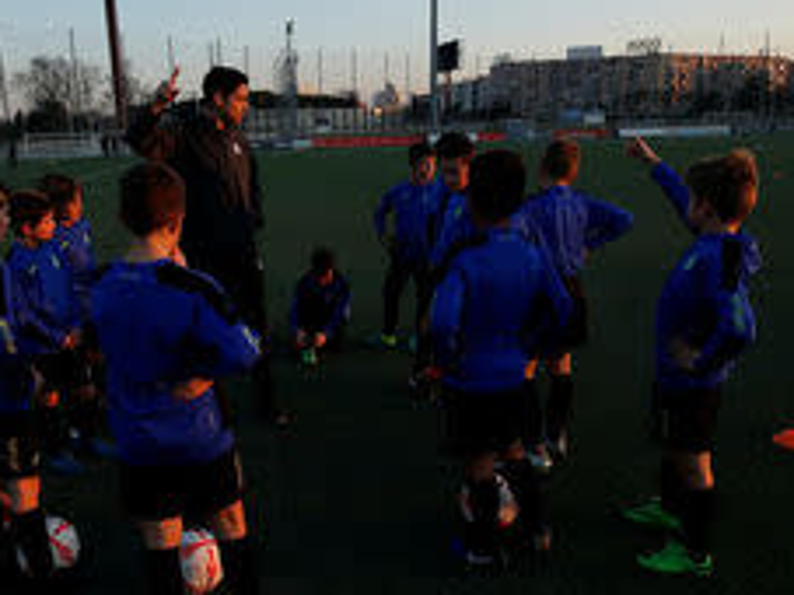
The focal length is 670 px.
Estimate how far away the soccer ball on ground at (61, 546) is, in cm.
306.4
